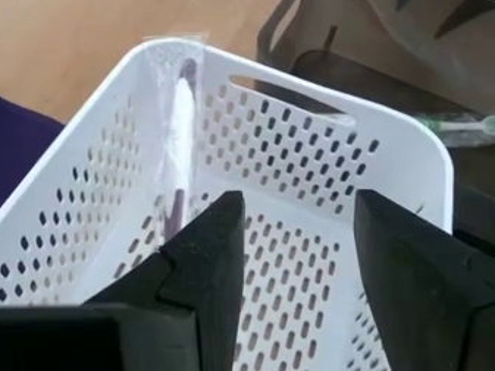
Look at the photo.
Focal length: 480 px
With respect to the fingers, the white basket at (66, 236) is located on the left.
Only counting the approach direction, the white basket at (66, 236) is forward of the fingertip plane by 7.3 cm.
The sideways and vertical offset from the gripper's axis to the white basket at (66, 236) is 8.8 cm to the left and 5.7 cm down.
